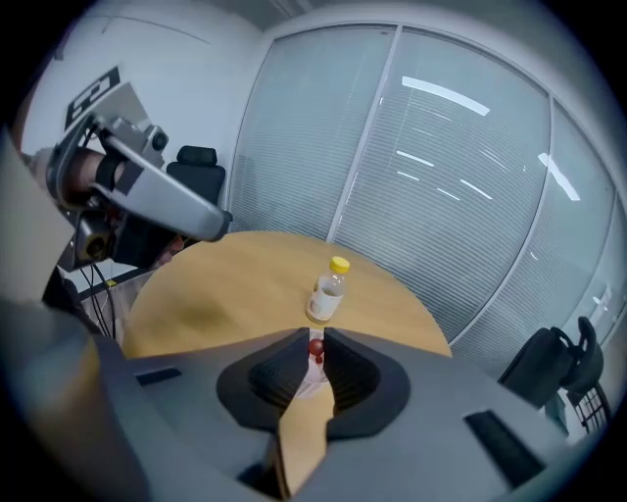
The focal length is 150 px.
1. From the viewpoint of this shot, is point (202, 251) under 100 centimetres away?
Yes
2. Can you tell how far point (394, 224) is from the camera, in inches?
30.0 inches
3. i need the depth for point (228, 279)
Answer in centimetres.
39.5 centimetres
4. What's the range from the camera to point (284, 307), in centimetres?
37.9 centimetres
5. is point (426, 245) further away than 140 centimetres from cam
No
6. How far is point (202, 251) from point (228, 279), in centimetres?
18.4 centimetres
